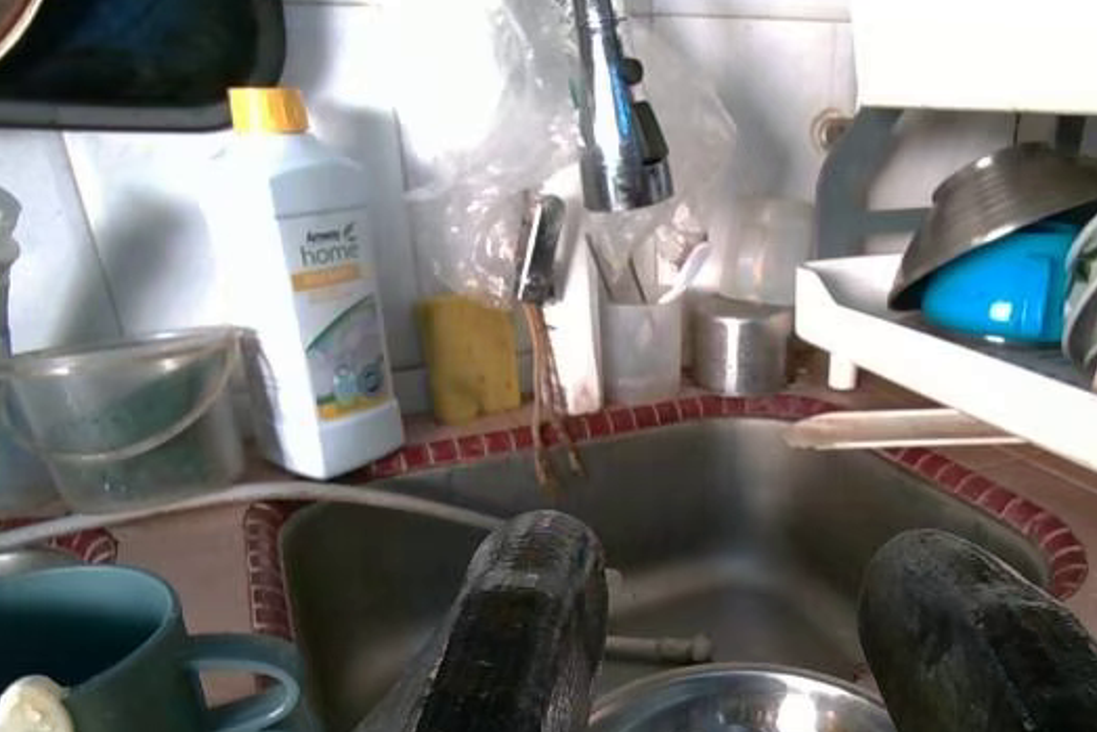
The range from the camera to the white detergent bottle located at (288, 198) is 47.7 cm.
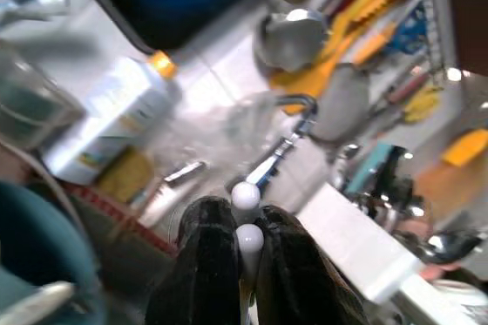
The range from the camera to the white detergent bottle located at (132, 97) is 46.8 cm.
